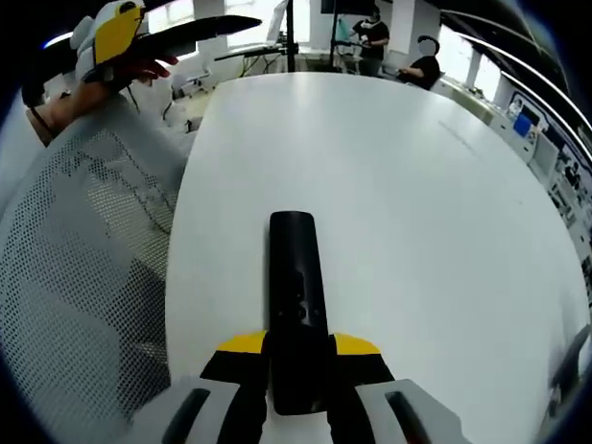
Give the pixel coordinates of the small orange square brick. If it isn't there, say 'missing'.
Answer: missing
I'm wondering how far point (195, 152) is from point (386, 373). I need it in cm.
Answer: The Euclidean distance from point (386, 373) to point (195, 152) measures 31.7 cm.
Locate a white table with one point. If it isn't there, say 'missing'.
Answer: (431, 180)
what depth is the slim black remote control at
I need it in cm. If it isn't there, say 'missing'.
Answer: The slim black remote control sits 12.0 cm from the camera.
Point (432, 348) is less than 25 cm from camera, true?
Answer: yes
